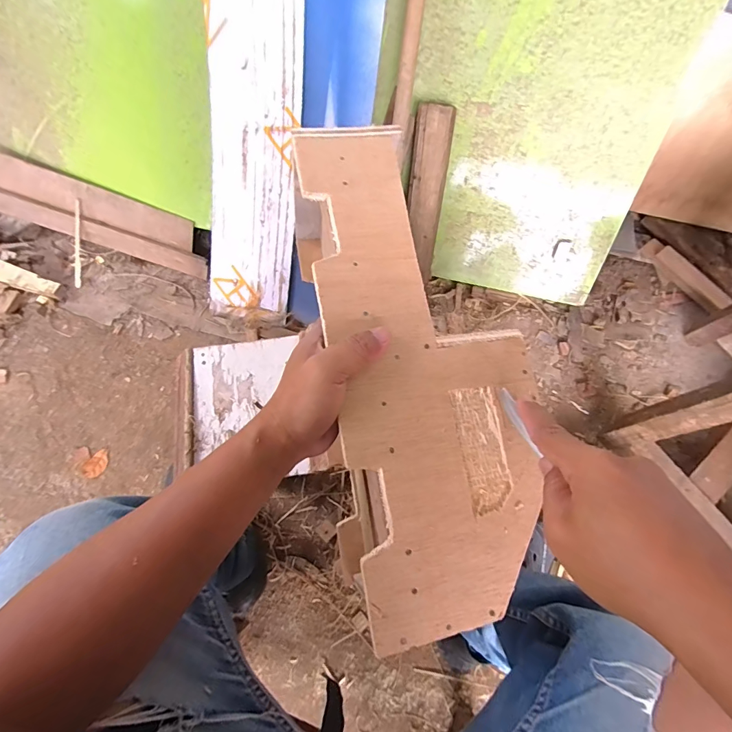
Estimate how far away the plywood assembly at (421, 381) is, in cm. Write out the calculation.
Edge pixels: (394, 126), (451, 635)
Actual size ≈ 39.9 cm
Size in the image = √((451 − 394)² + (635 − 126)²) = 512 px
Focal length ≈ 390 px
Depth = focal length × actual size ÷ size in the image = 390 × 39.9 ÷ 512 = 30.4 cm
